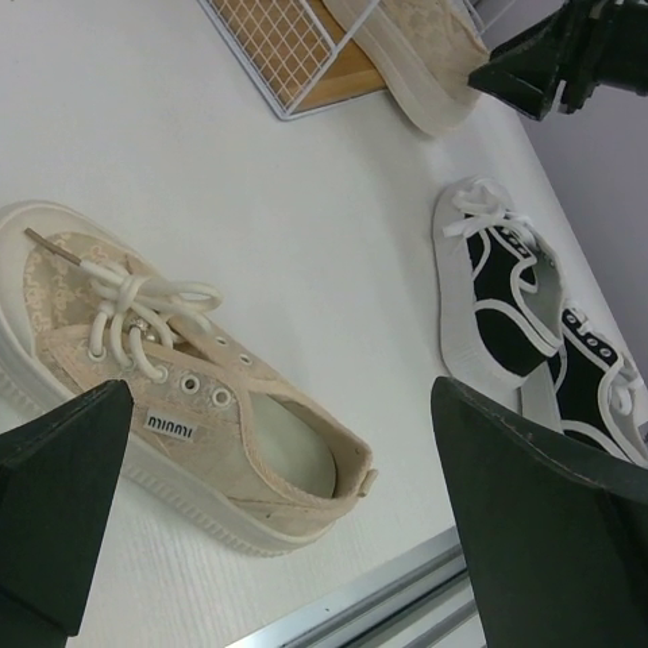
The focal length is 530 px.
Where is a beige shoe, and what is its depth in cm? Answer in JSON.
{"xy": [423, 43], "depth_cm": 51.4}
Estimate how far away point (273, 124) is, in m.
0.458
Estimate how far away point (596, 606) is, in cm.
7.1
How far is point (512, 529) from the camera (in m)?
0.096
